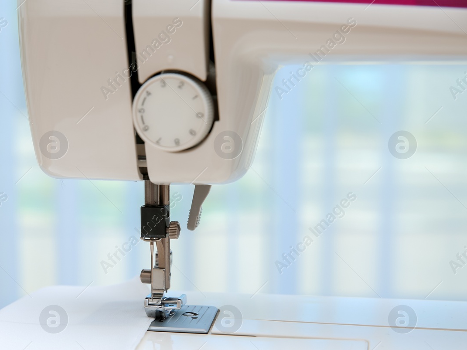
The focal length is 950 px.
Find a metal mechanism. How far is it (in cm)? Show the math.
Position in the image: (158, 249)
Opposite edges: (156, 184), (163, 317)
Size in pixels = √((163 - 156)² + (317 - 184)²) = 133 px
Physical size ≈ 5.5 cm
Distance = focal length × physical size / size in pixels = 950 × 5.5 / 133 = 39.3 cm
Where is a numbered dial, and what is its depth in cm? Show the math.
Position in the image: (172, 111)
Opposite edges: (132, 106), (213, 117)
Size in pixels = √((213 - 132)² + (117 - 106)²) = 82 px
Physical size ≈ 3.0 cm
Distance = focal length × physical size / size in pixels = 950 × 3.0 / 82 = 34.8 cm
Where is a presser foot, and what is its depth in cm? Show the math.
Position in the image: (162, 305)
Opposite edges: (144, 307), (184, 303)
Size in pixels = √((184 - 144)² + (307 - 303)²) = 40 px
Physical size ≈ 1.6 cm
Distance = focal length × physical size / size in pixels = 950 × 1.6 / 40 = 38.0 cm
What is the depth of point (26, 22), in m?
0.360
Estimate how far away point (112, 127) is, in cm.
36.5
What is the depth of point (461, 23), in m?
0.341
